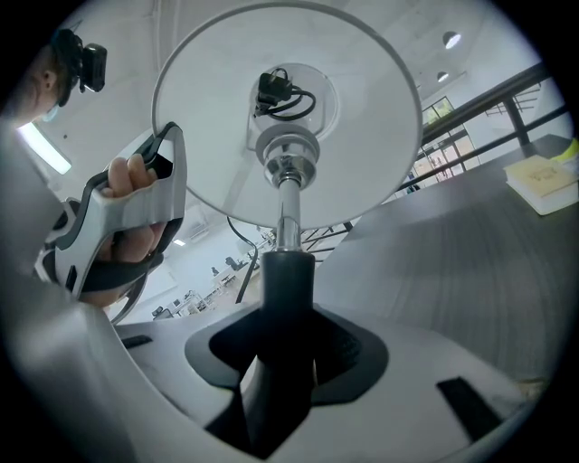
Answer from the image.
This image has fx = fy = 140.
Question: Checking: how far is the surface at column 392, row 272 from my camera right now?
Answer: From the look of it, the surface at column 392, row 272 is 30.2 centimeters from the camera.

Question: Roughly how much farther back than the surface at column 384, row 316 is the surface at column 384, row 227?
Answer: The surface at column 384, row 227 is farther from the camera than the surface at column 384, row 316 by 32.9 centimeters.

Question: Looking at this photo, what's the depth of the surface at column 365, row 271?
Answer: The surface at column 365, row 271 sits 38.4 centimeters from the camera.

Question: Which is nearer in depth, the surface at column 396, row 278 or the surface at column 327, row 289?
Answer: Of the two, the surface at column 396, row 278 and the surface at column 327, row 289, the one nearest the camera is the surface at column 396, row 278.

Question: Depth estimate for the surface at column 412, row 240, please.
Answer: From the viewpoint of this photo, the surface at column 412, row 240 is 34.5 centimeters away.

